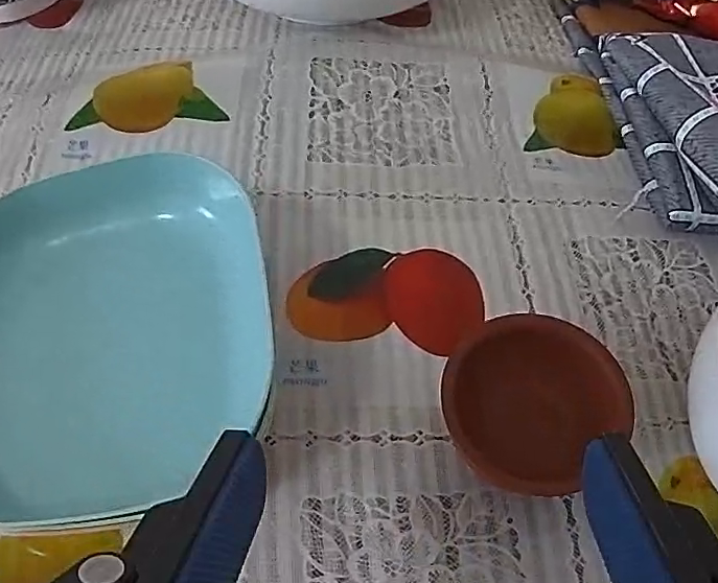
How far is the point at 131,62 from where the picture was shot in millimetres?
351

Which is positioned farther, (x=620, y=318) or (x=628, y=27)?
(x=628, y=27)

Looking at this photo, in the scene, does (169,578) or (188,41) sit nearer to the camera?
(169,578)

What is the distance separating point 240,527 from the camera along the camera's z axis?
100 millimetres

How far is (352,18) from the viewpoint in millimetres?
360

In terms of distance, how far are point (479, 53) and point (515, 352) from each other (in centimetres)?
22.6

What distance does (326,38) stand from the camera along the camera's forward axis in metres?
0.375

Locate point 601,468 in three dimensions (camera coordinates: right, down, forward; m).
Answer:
(0.041, 0.031, 0.102)

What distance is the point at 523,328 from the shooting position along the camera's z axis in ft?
0.773

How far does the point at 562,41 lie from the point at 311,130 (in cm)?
19.7

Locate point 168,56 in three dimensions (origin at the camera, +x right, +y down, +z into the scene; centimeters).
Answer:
(-11.5, -13.8, 35.3)

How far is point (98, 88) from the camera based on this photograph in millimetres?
322

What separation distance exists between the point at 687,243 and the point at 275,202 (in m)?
0.208

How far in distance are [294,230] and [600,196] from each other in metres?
0.158

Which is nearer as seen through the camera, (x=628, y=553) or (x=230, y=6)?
(x=628, y=553)

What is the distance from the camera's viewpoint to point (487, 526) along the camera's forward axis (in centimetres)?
21.9

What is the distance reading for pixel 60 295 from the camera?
0.246 metres

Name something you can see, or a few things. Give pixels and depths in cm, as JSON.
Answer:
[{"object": "small brown dish", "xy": [537, 406], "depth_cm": 23.1}]
